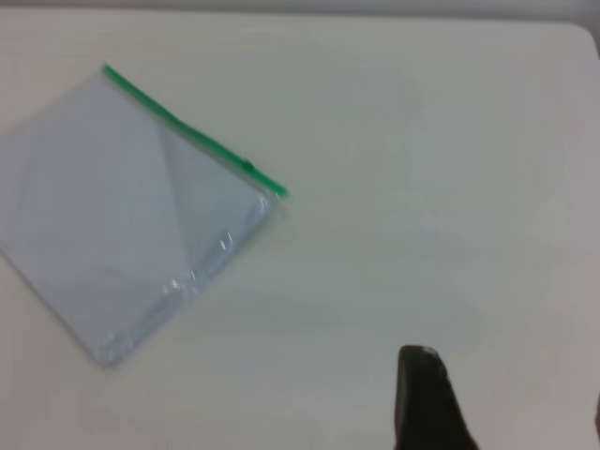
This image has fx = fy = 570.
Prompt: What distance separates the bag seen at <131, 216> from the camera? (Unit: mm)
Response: 586

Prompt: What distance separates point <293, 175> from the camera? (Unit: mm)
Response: 601

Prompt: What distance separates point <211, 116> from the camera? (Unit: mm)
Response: 647

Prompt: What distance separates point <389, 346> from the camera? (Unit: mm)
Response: 505

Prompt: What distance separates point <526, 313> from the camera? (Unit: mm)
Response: 514

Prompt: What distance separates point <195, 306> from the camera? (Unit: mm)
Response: 533

